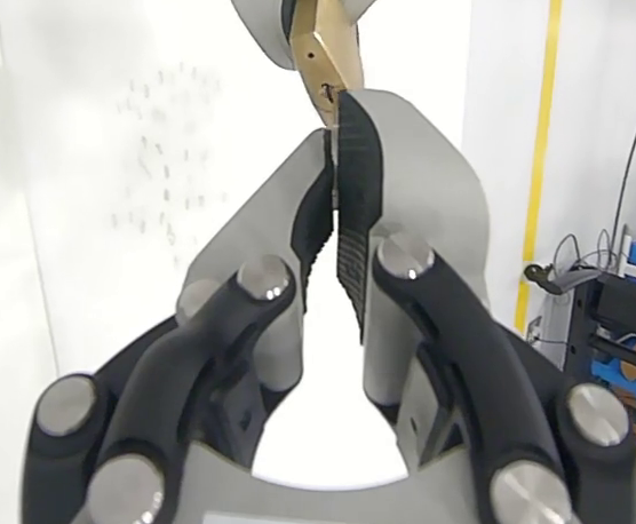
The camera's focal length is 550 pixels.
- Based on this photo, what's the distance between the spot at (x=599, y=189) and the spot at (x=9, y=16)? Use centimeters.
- 280.0cm
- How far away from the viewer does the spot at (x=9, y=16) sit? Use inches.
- 9.6in
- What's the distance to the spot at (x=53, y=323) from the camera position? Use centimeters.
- 32.7cm
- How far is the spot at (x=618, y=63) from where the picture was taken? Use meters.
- 2.337m
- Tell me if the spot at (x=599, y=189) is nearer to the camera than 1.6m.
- no
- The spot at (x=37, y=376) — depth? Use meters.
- 0.335m
